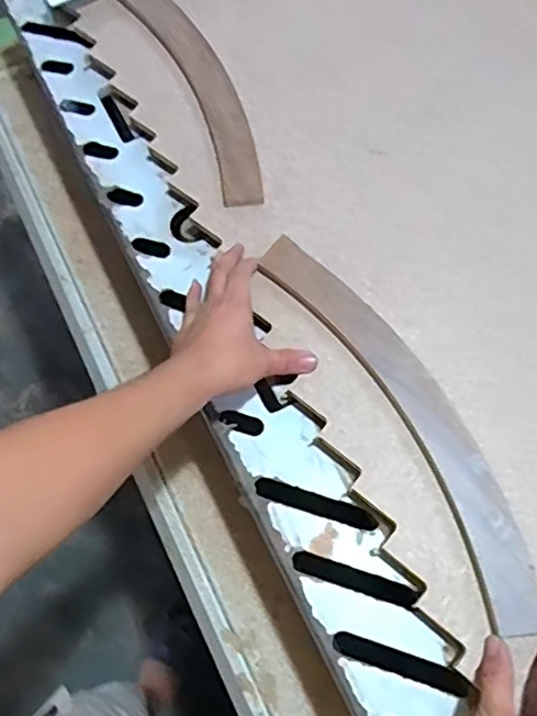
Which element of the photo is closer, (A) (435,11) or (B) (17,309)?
(A) (435,11)

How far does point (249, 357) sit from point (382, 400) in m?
0.144

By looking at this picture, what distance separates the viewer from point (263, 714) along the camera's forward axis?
654 millimetres

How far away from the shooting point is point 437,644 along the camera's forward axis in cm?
55.9

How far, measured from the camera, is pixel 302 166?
728mm

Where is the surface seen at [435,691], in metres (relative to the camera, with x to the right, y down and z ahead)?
(0.148, 0.295, 0.544)

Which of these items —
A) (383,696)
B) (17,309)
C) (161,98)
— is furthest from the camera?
(17,309)

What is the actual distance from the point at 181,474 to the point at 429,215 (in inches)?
16.45

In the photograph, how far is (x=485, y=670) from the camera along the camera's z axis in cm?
51.3

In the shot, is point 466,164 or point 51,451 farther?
point 466,164

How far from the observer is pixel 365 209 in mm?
703

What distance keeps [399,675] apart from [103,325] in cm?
55.2

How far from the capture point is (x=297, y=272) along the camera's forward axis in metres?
0.668

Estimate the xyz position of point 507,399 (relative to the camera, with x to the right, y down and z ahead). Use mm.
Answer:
(236, 41, 619)

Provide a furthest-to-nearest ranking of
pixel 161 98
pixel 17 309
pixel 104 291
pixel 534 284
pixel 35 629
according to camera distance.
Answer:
pixel 17 309, pixel 35 629, pixel 104 291, pixel 161 98, pixel 534 284

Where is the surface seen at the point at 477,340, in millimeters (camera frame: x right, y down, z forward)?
(214, -17, 645)

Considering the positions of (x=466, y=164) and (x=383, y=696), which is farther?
(x=466, y=164)

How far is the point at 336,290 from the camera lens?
0.662 m

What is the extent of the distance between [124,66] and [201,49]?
10.3 cm

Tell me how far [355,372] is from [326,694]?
13.95 inches

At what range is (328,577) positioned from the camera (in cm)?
58.3

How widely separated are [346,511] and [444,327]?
0.215m

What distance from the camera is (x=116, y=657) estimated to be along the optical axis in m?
1.338
